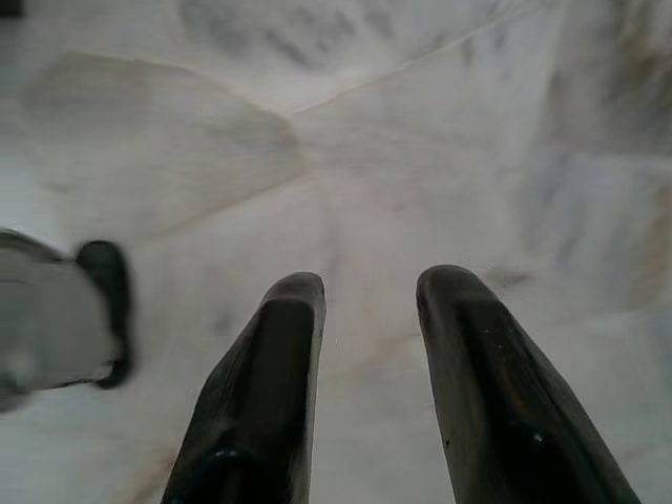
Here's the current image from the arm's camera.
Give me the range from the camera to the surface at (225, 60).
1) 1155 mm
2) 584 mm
2)
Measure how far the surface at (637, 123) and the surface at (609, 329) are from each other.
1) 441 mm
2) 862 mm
1)
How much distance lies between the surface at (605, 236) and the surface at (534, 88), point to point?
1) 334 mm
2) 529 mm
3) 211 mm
1)
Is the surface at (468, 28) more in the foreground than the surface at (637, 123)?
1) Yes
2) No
1)
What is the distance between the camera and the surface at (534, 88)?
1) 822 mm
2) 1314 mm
1)
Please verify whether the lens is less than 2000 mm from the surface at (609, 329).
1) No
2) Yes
2)
